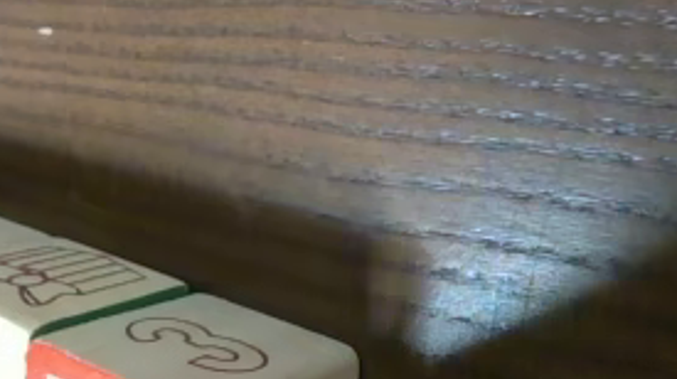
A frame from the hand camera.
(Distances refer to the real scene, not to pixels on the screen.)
| the spot at x=313, y=13 to the spot at x=262, y=306 straight line | 41 millimetres |
| foreground pick, the spot at x=363, y=11 vs the spot at x=131, y=28 | the spot at x=363, y=11 |
| depth reading for the spot at x=80, y=30 | 126 millimetres |
| the spot at x=262, y=306 z distance from camera | 112 millimetres |
| depth of the spot at x=55, y=183 | 133 millimetres |
| the spot at x=313, y=13 camera depth | 102 millimetres |
| the spot at x=567, y=308 camera distance | 89 millimetres |
